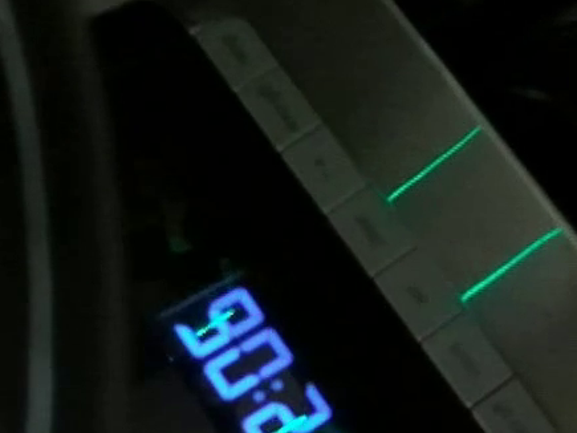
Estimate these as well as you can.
what's the real distance the spot at column 480, row 114 to the spot at column 395, row 210
Report lengths in centimetres. -> About 3 centimetres
Is the spot at column 344, row 153 less than 40 centimetres out from the lens? -> Yep
How far away from the viewer does the spot at column 385, row 177 sit? Report lengths in centimetres. -> About 21 centimetres
Guess how far the spot at column 423, row 295 is from the lens. Report lengths in centimetres. -> About 19 centimetres
The spot at column 423, row 295 is how far from the spot at column 178, row 11? Report lengths in centimetres. -> About 8 centimetres
Looking at this photo, what's the depth of the spot at column 178, row 11? Report lengths in centimetres. -> About 23 centimetres
How far away from the viewer does the spot at column 475, row 279 sit? Report lengths in centimetres. -> About 20 centimetres
